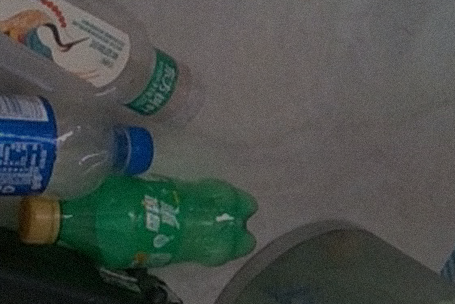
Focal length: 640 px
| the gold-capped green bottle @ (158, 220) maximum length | 6.1 inches |
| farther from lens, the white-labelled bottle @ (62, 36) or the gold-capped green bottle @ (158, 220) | the gold-capped green bottle |
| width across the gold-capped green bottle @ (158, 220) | 2.2 inches |
